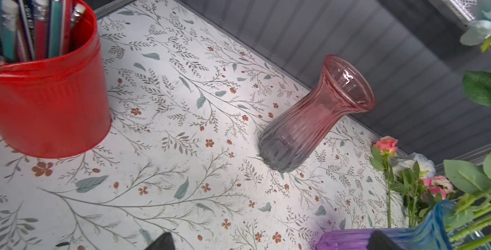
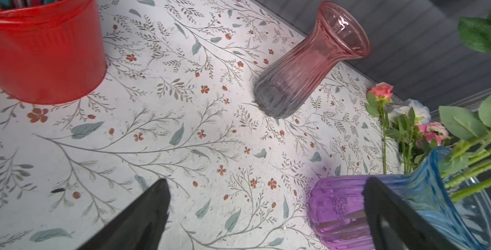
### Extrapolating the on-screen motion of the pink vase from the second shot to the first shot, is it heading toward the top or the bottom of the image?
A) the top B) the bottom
B

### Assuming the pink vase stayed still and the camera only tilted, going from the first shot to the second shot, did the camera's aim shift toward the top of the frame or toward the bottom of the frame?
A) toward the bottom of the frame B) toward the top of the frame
A

